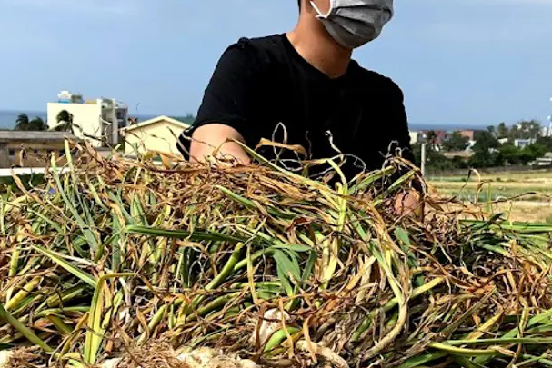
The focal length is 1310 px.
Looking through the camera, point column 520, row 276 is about 194.1 centimetres away.
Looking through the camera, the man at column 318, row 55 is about 259.8 centimetres away.
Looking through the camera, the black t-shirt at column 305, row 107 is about 259.2 centimetres away.
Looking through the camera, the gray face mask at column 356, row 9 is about 248.6 centimetres away.
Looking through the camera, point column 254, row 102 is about 248.5 centimetres away.
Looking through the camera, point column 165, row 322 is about 167.0 centimetres away.
